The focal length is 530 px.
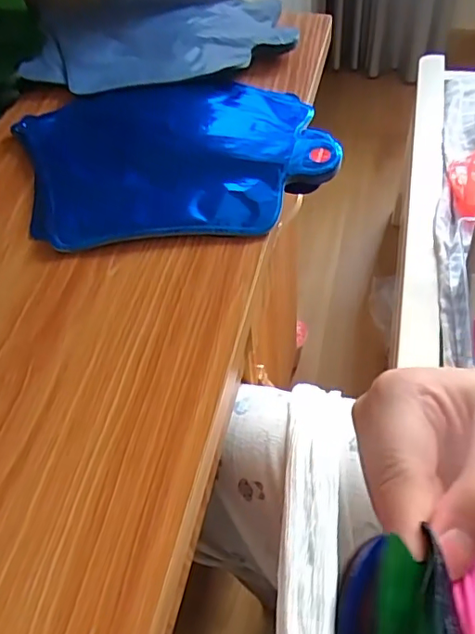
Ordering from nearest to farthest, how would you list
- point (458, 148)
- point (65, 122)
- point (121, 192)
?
point (121, 192) < point (65, 122) < point (458, 148)

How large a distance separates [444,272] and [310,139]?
1.479 ft

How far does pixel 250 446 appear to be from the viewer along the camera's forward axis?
1.606 ft

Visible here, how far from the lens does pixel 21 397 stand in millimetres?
318

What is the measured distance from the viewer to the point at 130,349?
0.332 metres

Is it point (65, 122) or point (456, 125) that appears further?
point (456, 125)

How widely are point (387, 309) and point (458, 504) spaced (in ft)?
3.674

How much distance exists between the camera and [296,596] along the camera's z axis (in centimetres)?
40.2

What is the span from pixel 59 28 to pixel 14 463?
19.03 inches

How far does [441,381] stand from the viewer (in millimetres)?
213

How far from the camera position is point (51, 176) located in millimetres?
435

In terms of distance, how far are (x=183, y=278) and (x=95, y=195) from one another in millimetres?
115

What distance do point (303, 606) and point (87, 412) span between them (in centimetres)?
22.8

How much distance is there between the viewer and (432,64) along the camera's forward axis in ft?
3.711

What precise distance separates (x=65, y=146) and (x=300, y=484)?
0.349m

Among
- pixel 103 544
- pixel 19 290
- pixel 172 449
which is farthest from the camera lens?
pixel 19 290

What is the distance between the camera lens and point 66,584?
252 mm

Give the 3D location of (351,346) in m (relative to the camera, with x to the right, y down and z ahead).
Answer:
(0.275, 0.072, 1.284)

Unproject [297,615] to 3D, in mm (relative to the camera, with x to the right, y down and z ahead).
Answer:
(44, 221, 394)

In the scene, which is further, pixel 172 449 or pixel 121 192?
pixel 121 192

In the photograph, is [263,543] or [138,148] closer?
[138,148]

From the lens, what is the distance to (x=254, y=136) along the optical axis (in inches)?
17.10

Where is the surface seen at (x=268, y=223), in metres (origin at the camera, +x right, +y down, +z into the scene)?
(0.022, -0.067, 0.381)
